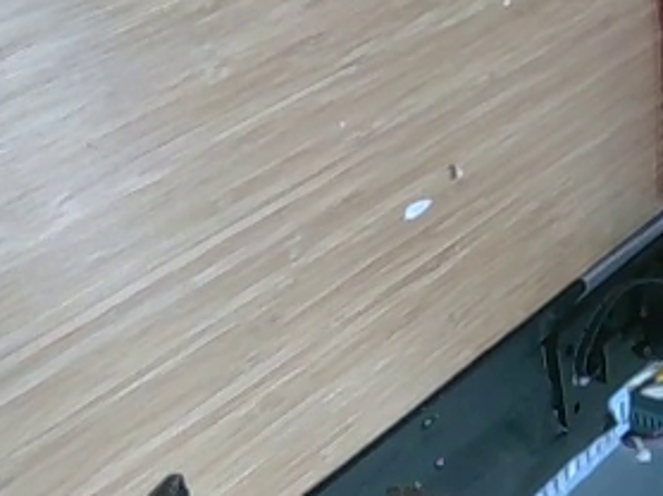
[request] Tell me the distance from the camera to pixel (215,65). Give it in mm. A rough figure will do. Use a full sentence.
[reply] The camera is separated from pixel (215,65) by 349 mm.
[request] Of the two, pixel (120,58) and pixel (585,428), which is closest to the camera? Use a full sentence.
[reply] The nearer to the camera, of pixel (120,58) and pixel (585,428), is pixel (120,58).
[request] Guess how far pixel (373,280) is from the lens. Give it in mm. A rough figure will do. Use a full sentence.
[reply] From the viewpoint of this photo, pixel (373,280) is 422 mm away.
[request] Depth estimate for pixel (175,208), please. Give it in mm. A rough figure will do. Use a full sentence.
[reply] The camera's distance to pixel (175,208) comes out to 347 mm.
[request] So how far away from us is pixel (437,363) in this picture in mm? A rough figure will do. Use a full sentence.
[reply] The z-distance from the camera to pixel (437,363) is 463 mm.
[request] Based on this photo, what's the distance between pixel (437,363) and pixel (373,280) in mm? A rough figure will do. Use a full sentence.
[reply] Pixel (437,363) and pixel (373,280) sit about 69 mm from each other.
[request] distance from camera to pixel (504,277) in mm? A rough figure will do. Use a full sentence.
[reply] Pixel (504,277) appears at a camera distance of 486 mm.
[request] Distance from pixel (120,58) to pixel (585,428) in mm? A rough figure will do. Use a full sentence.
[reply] As the crow flies, pixel (585,428) to pixel (120,58) is 365 mm.
